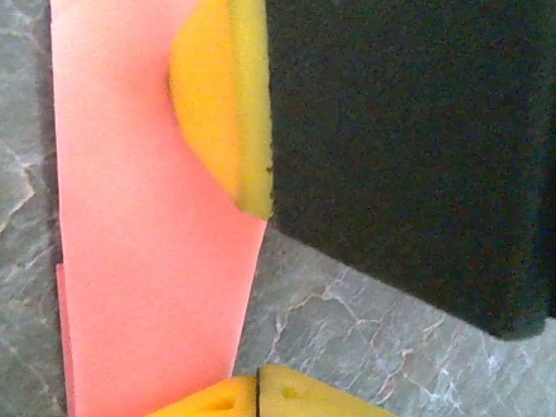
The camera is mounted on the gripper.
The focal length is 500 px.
the point at [324, 408] camera depth: 0.074 m
depth of the point at [158, 224]: 0.088 m
measured distance the point at [13, 102] to the point at [158, 224]: 0.031 m
the point at [426, 314] compared to the point at [192, 392], nearer: the point at [192, 392]
the point at [25, 229] distance to camera: 0.077 m
measured depth of the point at [13, 102]: 0.077 m
sensor-to-point at [148, 77] distance: 0.089 m
